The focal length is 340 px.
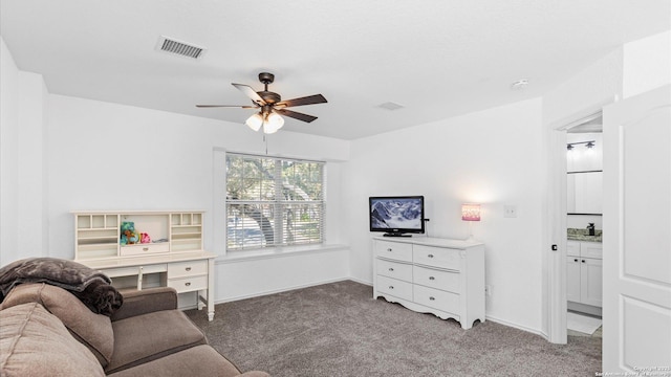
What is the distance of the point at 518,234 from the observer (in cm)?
360

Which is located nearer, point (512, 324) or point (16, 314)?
point (16, 314)

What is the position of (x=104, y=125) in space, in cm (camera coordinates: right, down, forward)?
(-252, -69, 368)

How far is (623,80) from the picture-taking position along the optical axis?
2.33 meters

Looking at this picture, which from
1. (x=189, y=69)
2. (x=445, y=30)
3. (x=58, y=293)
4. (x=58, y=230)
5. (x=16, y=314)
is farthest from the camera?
(x=58, y=230)

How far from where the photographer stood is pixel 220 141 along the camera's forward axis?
14.7 feet

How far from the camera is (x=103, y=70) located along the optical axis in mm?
2803

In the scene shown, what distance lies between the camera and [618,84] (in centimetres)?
237

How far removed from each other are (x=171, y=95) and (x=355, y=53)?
6.80 feet

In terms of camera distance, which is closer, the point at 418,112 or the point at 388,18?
the point at 388,18

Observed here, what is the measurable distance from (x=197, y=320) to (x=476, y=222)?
3.36m

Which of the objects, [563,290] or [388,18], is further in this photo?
[563,290]

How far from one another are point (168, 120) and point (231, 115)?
73cm

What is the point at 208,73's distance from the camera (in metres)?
2.85

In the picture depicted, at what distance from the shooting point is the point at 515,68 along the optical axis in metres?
2.72

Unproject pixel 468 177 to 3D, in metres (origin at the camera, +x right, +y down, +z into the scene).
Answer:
(1.62, -0.13, 4.13)

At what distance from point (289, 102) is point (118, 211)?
2.33 meters

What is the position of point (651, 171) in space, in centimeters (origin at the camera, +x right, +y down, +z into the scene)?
(191, -10, 204)

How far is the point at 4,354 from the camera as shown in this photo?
87cm

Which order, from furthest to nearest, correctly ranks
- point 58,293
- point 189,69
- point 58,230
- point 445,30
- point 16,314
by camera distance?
point 58,230 > point 189,69 > point 445,30 > point 58,293 > point 16,314

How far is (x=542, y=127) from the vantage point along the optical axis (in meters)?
3.39

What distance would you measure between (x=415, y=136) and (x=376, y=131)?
2.05 ft

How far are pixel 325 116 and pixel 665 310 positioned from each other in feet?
11.4
